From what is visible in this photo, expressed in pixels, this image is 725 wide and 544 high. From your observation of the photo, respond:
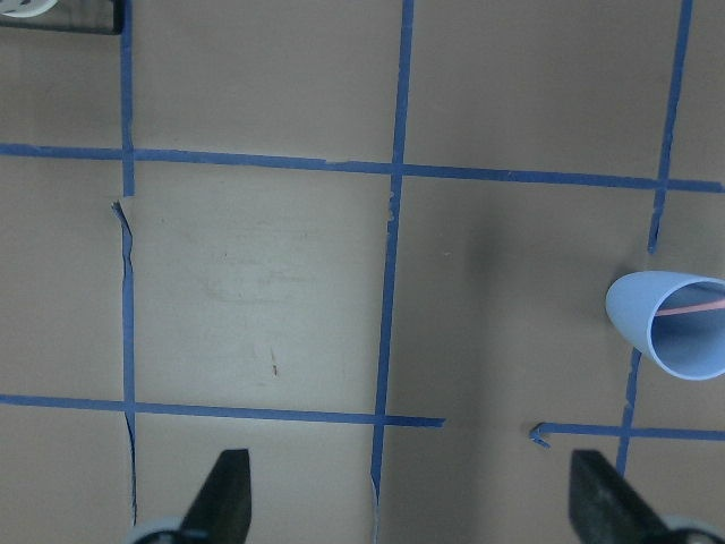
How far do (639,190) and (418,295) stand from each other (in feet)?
0.72

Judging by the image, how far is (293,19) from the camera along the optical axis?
1.468ft

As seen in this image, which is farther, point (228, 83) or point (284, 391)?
point (284, 391)

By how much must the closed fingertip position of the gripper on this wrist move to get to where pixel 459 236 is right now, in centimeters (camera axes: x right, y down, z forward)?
(7.2, -9.0, 31.8)

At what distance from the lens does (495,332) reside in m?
0.49

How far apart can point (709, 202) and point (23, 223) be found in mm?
624

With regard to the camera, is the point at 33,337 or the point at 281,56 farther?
the point at 33,337

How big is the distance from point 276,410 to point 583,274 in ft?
1.04

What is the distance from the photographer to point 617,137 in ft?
1.53

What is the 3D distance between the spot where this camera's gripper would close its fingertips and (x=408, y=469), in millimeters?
381

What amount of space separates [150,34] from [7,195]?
19.3 centimetres

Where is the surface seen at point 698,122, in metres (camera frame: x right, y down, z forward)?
(0.294, -0.132, 0.464)

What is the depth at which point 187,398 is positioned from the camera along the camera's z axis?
50.1cm

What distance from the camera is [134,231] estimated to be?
0.47m

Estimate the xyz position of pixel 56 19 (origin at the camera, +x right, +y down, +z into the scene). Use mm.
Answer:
(-262, -211, 438)

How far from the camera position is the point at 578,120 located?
46.3 centimetres

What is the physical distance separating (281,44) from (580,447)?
468 mm

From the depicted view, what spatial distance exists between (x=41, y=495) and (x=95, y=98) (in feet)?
1.27

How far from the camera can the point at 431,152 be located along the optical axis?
18.36 inches

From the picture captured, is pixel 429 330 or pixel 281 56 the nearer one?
pixel 281 56

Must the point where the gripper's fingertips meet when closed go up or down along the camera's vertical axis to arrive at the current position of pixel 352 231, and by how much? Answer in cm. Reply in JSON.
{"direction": "up", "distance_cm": 9.4}

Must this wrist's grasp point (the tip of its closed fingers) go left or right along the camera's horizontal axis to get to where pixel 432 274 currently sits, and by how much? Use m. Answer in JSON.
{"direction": "right", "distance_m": 0.048}

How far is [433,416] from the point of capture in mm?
506

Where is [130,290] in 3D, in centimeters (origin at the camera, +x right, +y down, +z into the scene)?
(-21.8, 1.8, 48.3)

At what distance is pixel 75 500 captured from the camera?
516mm
